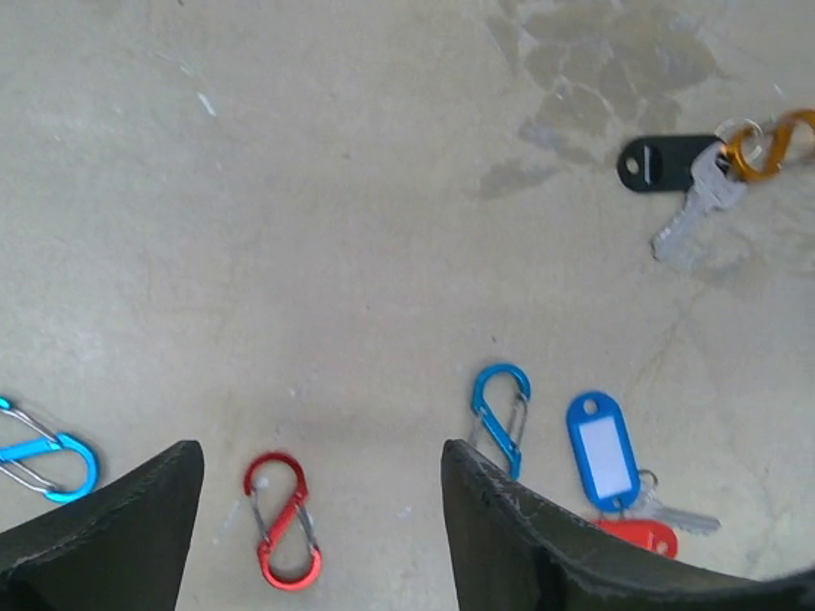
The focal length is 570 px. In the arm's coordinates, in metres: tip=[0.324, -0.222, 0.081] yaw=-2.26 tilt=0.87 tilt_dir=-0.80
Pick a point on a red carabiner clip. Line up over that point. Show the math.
Red carabiner clip: at (294, 507)
Where the gripper would land: (305, 430)
Offset right in the image: about -0.004 m
Offset up in the image: about -0.028 m
Image right, in the arm's axes = (cos(yaw), sin(yaw)) = (cos(-2.26), sin(-2.26)) = (-0.636, -0.772)
Image up, in the arm's axes = (-sin(yaw), cos(yaw)) = (0.772, -0.636)
Move = offset right * image right + offset up * image up = -0.004 * (-0.636, -0.772) + (-0.028) * (0.772, -0.636) = (-0.019, 0.021) m
Goal = tip + move = (0.324, -0.222) + (-0.019, 0.021) = (0.305, -0.201) m
Distance to move = sqrt((-0.019)^2 + 0.021^2) = 0.028 m
Already lined up (within 0.02 m)? 0.028 >= 0.02, so no
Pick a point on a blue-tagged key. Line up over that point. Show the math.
Blue-tagged key: at (601, 444)
Where the gripper would land: (305, 430)
Offset right in the image: about 0.117 m
Offset up in the image: about -0.006 m
Image right, in the arm's axes = (cos(yaw), sin(yaw)) = (cos(-2.26), sin(-2.26)) = (-0.636, -0.772)
Image up, in the arm's axes = (-sin(yaw), cos(yaw)) = (0.772, -0.636)
Move = offset right * image right + offset up * image up = 0.117 * (-0.636, -0.772) + (-0.006) * (0.772, -0.636) = (-0.079, -0.087) m
Goal = tip + move = (0.324, -0.222) + (-0.079, -0.087) = (0.245, -0.309) m
Distance to move = sqrt((-0.079)^2 + (-0.087)^2) = 0.118 m
Already lined up (within 0.02 m)? 0.118 >= 0.02, so no
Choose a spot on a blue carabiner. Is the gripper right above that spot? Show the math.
Blue carabiner: at (11, 456)
Where the gripper would land: (305, 430)
Offset right in the image: about -0.102 m
Offset up in the image: about -0.007 m
Image right, in the arm's axes = (cos(yaw), sin(yaw)) = (cos(-2.26), sin(-2.26)) = (-0.636, -0.772)
Image up, in the arm's axes = (-sin(yaw), cos(yaw)) = (0.772, -0.636)
Move = offset right * image right + offset up * image up = -0.102 * (-0.636, -0.772) + (-0.007) * (0.772, -0.636) = (0.059, 0.083) m
Goal = tip + move = (0.324, -0.222) + (0.059, 0.083) = (0.383, -0.139) m
Distance to move = sqrt(0.059^2 + 0.083^2) = 0.102 m
Lined up (within 0.02 m)? 0.102 >= 0.02, so no
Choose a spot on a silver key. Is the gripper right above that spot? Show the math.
Silver key: at (712, 191)
Where the gripper would land: (305, 430)
Offset right in the image: about 0.166 m
Offset up in the image: about 0.096 m
Image right, in the arm's axes = (cos(yaw), sin(yaw)) = (cos(-2.26), sin(-2.26)) = (-0.636, -0.772)
Image up, in the arm's axes = (-sin(yaw), cos(yaw)) = (0.772, -0.636)
Move = offset right * image right + offset up * image up = 0.166 * (-0.636, -0.772) + 0.096 * (0.772, -0.636) = (-0.031, -0.189) m
Goal = tip + move = (0.324, -0.222) + (-0.031, -0.189) = (0.293, -0.411) m
Distance to move = sqrt((-0.031)^2 + (-0.189)^2) = 0.192 m
Lined up (within 0.02 m)? 0.192 >= 0.02, so no
